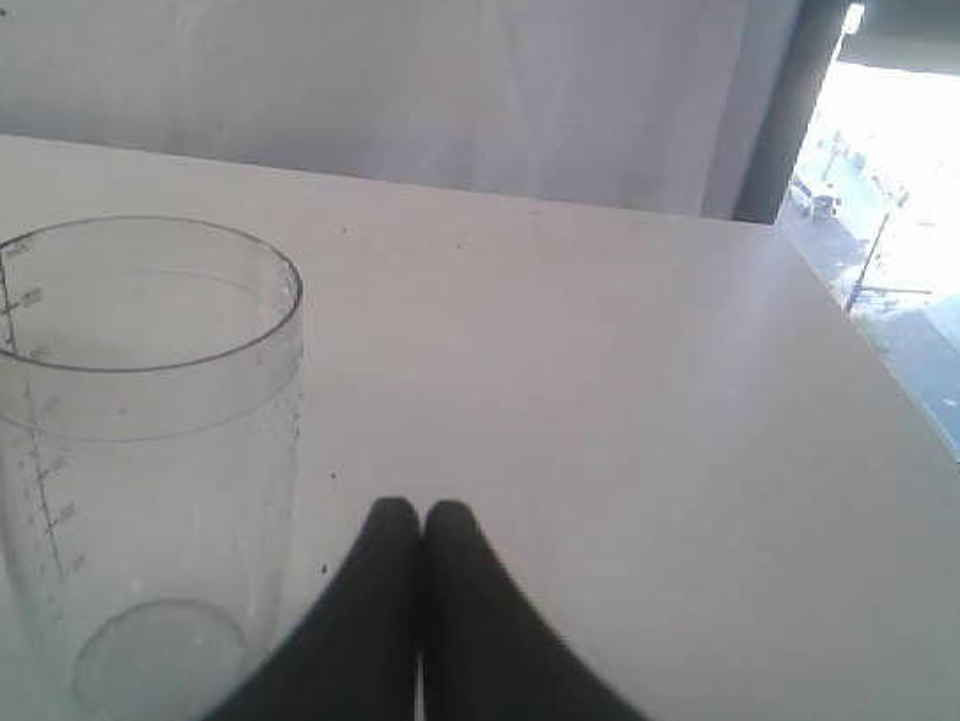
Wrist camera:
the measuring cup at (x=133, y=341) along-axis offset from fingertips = 15.3 cm.
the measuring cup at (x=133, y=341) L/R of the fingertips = Left.
